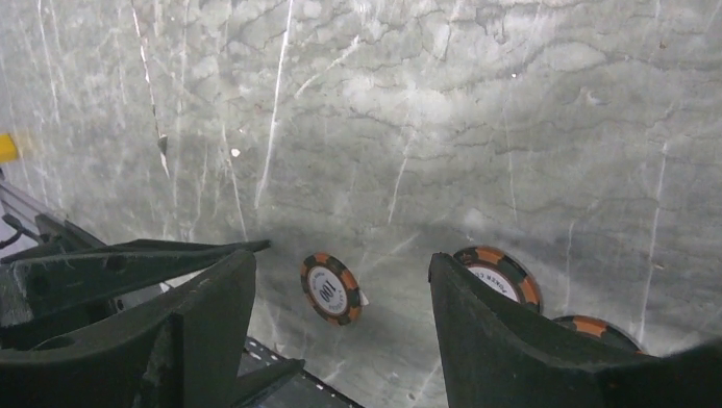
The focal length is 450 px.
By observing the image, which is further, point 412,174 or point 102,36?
point 102,36

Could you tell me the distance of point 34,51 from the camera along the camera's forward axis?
40.3cm

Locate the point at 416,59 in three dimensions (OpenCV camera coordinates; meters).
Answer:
(0.020, -0.051, 0.161)

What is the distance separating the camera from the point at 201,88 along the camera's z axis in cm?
25.2

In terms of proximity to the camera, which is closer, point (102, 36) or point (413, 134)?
point (413, 134)

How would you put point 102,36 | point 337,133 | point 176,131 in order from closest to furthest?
point 337,133 < point 176,131 < point 102,36

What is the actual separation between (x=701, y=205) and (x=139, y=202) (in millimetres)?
362

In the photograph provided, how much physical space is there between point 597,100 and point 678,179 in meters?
0.03

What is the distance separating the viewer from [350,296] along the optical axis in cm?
22.7

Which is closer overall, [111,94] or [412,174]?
[412,174]

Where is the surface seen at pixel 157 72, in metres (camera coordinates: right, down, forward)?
(-0.126, -0.082, 0.278)

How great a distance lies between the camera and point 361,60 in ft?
0.58

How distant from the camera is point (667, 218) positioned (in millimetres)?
127

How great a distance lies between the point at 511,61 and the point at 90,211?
17.62 inches

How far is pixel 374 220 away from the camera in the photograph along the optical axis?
0.655 ft

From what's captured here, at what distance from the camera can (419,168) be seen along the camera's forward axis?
176 millimetres

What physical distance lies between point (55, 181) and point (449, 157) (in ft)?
1.62

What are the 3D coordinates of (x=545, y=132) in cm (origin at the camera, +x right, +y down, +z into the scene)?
(5.7, -2.2, 14.1)

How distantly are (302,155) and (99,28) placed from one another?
20.5cm

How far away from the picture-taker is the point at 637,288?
138mm

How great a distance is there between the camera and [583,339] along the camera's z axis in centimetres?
7.7

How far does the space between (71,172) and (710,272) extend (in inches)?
19.94

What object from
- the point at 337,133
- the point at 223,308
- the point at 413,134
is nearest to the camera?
the point at 223,308
